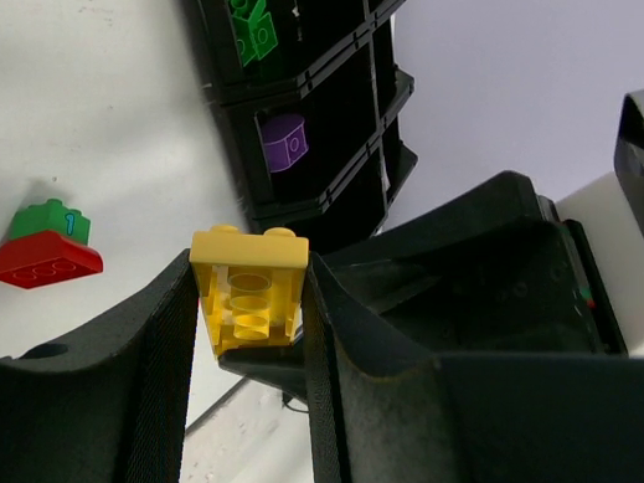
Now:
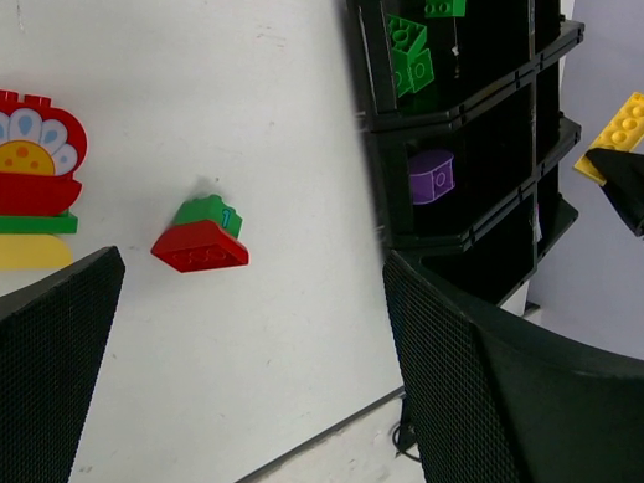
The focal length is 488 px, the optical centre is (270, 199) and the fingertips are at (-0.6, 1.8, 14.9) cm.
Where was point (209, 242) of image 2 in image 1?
[54, 256]
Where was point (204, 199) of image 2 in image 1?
[41, 205]
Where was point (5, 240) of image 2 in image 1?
out of view
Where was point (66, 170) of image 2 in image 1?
out of view
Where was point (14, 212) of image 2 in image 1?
out of view
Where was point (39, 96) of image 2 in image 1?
out of view
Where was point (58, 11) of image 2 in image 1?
out of view
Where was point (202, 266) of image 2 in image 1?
[51, 280]
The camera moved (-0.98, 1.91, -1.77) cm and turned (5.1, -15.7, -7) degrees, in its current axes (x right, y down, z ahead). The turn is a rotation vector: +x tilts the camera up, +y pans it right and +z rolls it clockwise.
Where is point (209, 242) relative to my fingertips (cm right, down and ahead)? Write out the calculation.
In image 1: (54, 256)
Lens distortion: small
Without the rotation = (54, 256) rotated by (-5.1, 15.7, 7) degrees = (191, 277)
Shift in y = 277 - 242 = 35 px
Pixels from centre = 277 - 199 = 78 px
Depth = (focal length * move down - pixels from centre * move ahead) / shift = (488 * 1.91 - 78 * (-1.77)) / 35 = (932.08 - (-138.06)) / 35 = 1070.14 / 35 = 30.6 cm
Right of the camera = (x - centre x) * depth / focal length = (209 - 270) * 30.6 / 488 = -3.8 cm
Down from the camera = (y - centre y) * depth / focal length = (242 - 199) * 30.6 / 488 = 2.7 cm
Offset = (right, down, depth) - fingertips = (-3.8, 2.7, 30.6) - (-0.6, 1.8, 14.9) = (-3.2, 0.9, 15.7) cm
Between the fingers? no
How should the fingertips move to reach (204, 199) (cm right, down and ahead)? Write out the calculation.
In image 1: (41, 205)
Lens distortion: small
Without the rotation = (41, 205) rotated by (-5.1, 15.7, 7) degrees = (187, 228)
Shift in y = 228 - 199 = 29 px
Pixels from centre = 228 - 199 = 29 px
Depth = (focal length * move down - pixels from centre * move ahead) / shift = (488 * 1.91 - 29 * (-1.77)) / 29 = (932.08 - (-51.33)) / 29 = 983.41 / 29 = 33.9 cm
Right of the camera = (x - centre x) * depth / focal length = (204 - 270) * 33.9 / 488 = -4.6 cm
Down from the camera = (y - centre y) * depth / focal length = (199 - 199) * 33.9 / 488 = 0.0 cm
Offset = (right, down, depth) - fingertips = (-4.6, 0.0, 33.9) - (-0.6, 1.8, 14.9) = (-4.0, -1.8, 19.0) cm
Between the fingers? no
